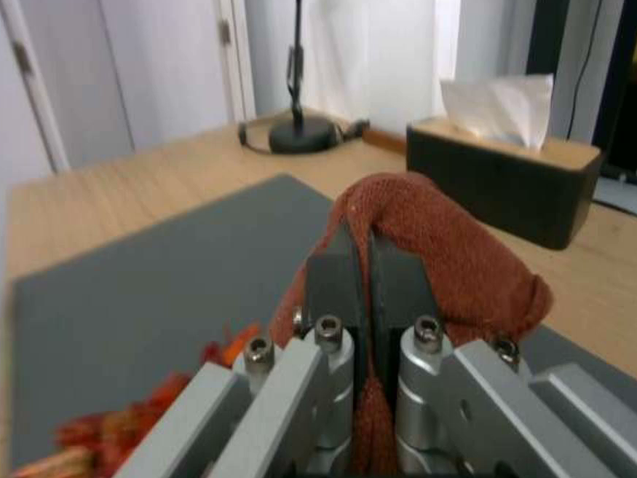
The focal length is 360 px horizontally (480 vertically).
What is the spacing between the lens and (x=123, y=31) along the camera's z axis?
0.839 metres

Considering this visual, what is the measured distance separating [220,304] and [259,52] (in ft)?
2.809

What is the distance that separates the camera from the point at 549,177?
0.396 metres

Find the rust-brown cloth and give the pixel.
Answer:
(444, 259)

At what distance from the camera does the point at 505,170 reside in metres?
0.429

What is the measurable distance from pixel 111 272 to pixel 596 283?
551 millimetres

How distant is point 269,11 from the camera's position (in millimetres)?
1041

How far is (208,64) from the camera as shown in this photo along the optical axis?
0.963m

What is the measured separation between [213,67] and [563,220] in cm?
87.8

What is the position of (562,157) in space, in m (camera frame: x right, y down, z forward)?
(0.288, -0.072, 0.406)

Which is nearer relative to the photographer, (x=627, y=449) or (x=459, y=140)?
(x=627, y=449)

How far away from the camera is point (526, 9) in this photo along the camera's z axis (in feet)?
2.273

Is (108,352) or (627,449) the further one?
(108,352)

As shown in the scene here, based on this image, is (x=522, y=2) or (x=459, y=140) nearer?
(x=459, y=140)

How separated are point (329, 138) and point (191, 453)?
0.675m

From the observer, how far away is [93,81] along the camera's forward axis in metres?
0.820

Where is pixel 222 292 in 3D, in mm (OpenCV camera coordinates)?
(-104, 43, 385)

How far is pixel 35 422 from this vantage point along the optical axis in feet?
0.920
